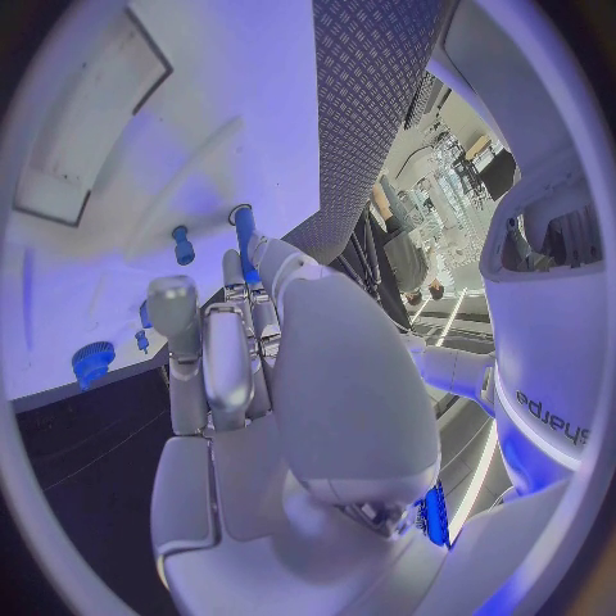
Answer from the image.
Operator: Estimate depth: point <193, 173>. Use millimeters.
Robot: 76 millimeters
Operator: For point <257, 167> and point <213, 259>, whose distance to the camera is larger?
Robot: point <213, 259>
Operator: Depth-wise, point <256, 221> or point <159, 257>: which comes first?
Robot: point <159, 257>
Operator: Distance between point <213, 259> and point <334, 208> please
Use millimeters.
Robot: 191 millimeters
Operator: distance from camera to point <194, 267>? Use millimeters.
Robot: 151 millimeters
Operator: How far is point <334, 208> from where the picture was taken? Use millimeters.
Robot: 257 millimeters
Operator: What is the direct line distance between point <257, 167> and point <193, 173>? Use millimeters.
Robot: 47 millimeters
